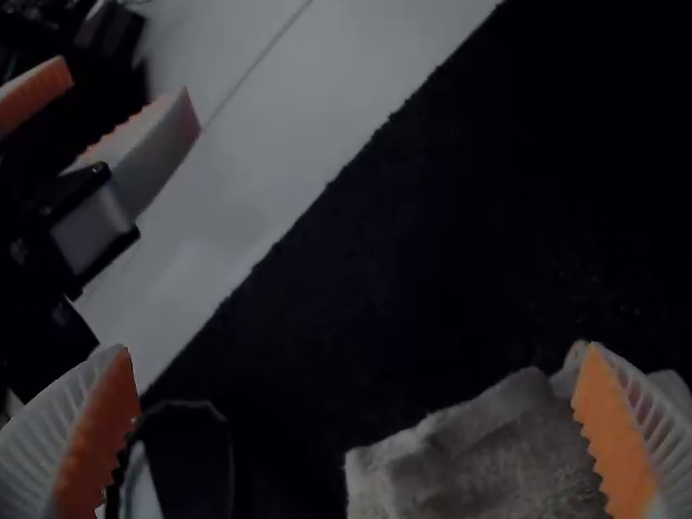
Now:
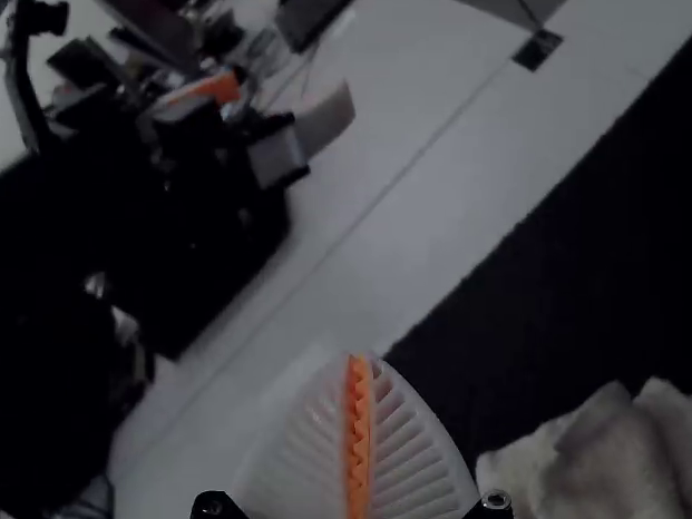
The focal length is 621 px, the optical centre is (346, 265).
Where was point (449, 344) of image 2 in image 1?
[314, 274]
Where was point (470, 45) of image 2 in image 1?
out of view
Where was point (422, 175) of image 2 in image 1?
[283, 56]
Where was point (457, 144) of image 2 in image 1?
[322, 18]
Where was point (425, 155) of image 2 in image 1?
[286, 32]
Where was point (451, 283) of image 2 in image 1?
[317, 189]
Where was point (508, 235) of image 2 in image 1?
[380, 131]
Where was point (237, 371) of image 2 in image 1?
[107, 295]
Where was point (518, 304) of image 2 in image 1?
[395, 224]
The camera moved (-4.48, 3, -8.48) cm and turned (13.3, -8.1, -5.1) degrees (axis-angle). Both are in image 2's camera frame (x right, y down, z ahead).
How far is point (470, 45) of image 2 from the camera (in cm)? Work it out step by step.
In image 1: out of view, so can't triangulate
Depth ≈ 64.1 cm
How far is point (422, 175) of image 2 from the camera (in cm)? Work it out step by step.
In image 1: (283, 56)
Lens distortion: too large to triangulate
Depth ≈ 58.2 cm
